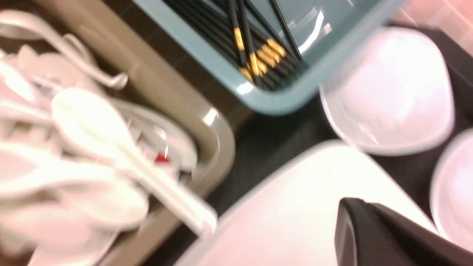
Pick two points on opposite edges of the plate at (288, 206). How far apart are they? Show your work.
Real size ≈ 21.0 cm
Edges: (184, 253), (395, 182)
Apparent size = √((395 − 184)² + (253 − 182)²) = 223 px
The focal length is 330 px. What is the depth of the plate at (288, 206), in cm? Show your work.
Distance from the camera = focal length × real size ÷ apparent size = 330 × 21.0 ÷ 223 = 31.1 cm
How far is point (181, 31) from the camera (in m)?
0.254
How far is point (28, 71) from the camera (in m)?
0.255
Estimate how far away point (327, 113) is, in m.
0.320
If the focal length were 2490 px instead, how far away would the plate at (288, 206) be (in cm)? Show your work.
Distance from the camera = focal length × real size ÷ apparent size = 2490 × 21.0 ÷ 223 = 234.5 cm
